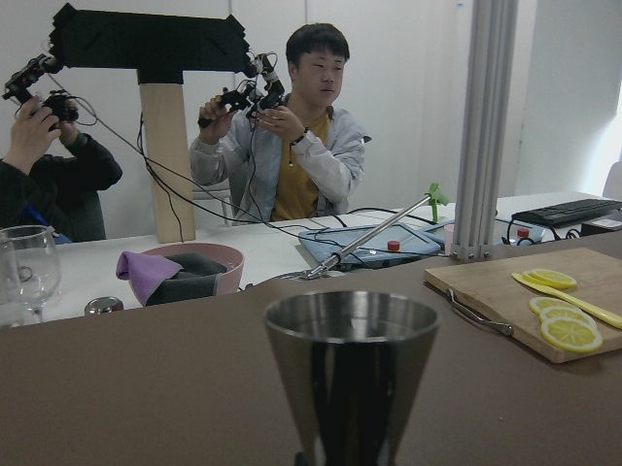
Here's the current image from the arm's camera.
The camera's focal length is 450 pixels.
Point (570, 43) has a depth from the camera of 95.4 in.
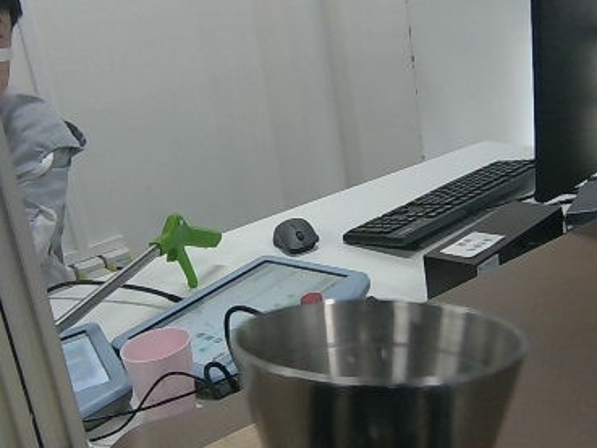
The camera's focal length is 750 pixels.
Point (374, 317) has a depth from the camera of 7.0 in.
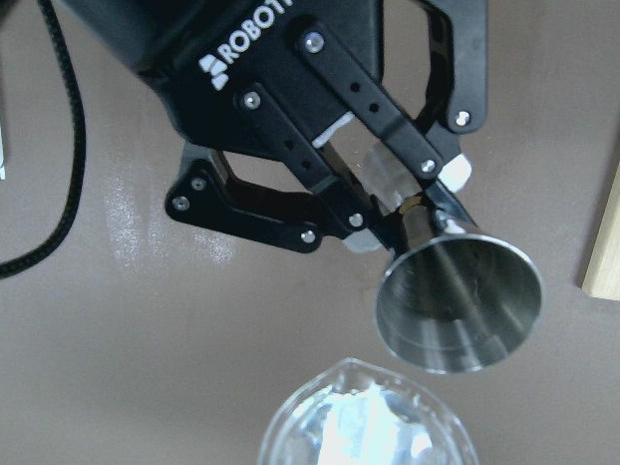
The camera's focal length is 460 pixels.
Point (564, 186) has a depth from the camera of 15.4 in.
